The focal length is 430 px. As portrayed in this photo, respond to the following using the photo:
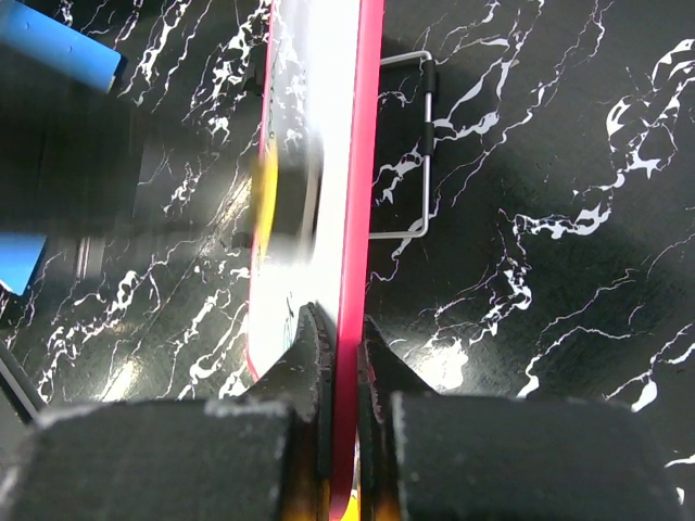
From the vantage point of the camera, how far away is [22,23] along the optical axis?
0.531 meters

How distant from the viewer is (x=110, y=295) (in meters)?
0.465

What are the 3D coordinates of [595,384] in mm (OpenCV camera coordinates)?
(171, 84, 295)

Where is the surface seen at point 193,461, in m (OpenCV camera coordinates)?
(-0.014, 0.018, 0.038)

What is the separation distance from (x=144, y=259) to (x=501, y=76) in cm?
38.4

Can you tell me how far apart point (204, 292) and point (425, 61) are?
292mm

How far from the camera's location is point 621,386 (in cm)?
28.9

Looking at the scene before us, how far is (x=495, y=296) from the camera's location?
32.2 centimetres

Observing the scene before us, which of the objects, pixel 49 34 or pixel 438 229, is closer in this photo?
pixel 438 229

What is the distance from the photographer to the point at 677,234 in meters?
0.282

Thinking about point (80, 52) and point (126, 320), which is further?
point (80, 52)

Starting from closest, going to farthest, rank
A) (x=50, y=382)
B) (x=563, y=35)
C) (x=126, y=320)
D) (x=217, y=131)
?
(x=563, y=35) → (x=217, y=131) → (x=126, y=320) → (x=50, y=382)

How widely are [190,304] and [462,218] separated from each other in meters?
0.275

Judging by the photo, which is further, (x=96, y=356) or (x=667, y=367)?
(x=96, y=356)

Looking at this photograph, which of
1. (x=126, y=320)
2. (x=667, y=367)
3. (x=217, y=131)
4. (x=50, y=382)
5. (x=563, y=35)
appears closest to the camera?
(x=667, y=367)

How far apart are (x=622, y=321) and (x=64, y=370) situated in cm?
56.0

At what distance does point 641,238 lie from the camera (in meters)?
0.289

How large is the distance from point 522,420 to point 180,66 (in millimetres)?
504

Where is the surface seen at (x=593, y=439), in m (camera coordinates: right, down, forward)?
(0.022, 0.016, 0.039)

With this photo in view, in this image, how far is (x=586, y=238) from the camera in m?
0.301

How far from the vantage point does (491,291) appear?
1.060 feet

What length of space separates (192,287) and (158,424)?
0.411 m

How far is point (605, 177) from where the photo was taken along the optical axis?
0.982ft
